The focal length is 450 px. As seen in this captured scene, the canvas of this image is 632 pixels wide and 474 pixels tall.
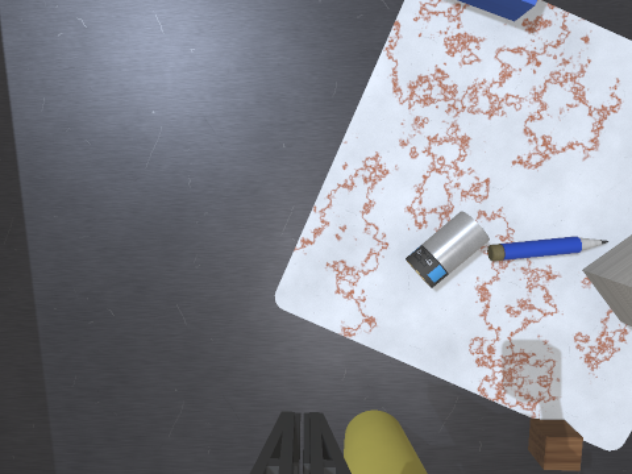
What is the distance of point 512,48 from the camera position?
1.229 feet

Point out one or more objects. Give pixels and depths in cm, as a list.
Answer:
- battery (448, 249): 36.4 cm
- marker (541, 248): 38.2 cm
- cube (554, 444): 38.8 cm

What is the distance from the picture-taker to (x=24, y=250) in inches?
15.64

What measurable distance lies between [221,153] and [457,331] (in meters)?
0.261

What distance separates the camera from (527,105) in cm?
38.1

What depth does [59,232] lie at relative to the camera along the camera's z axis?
39.5cm

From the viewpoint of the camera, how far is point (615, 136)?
15.13 inches

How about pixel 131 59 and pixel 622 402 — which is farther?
pixel 622 402

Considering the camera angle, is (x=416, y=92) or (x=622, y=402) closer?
(x=416, y=92)

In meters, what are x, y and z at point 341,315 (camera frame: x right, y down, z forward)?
(0.022, 0.071, 0.404)

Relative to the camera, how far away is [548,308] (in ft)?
1.325

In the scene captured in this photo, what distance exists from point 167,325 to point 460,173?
29.4 centimetres

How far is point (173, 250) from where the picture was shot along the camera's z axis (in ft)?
1.305

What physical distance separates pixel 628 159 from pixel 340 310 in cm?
27.3

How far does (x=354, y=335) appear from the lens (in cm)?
40.7

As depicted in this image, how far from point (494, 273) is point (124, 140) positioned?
1.129ft

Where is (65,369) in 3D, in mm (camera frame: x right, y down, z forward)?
(-238, 125, 413)
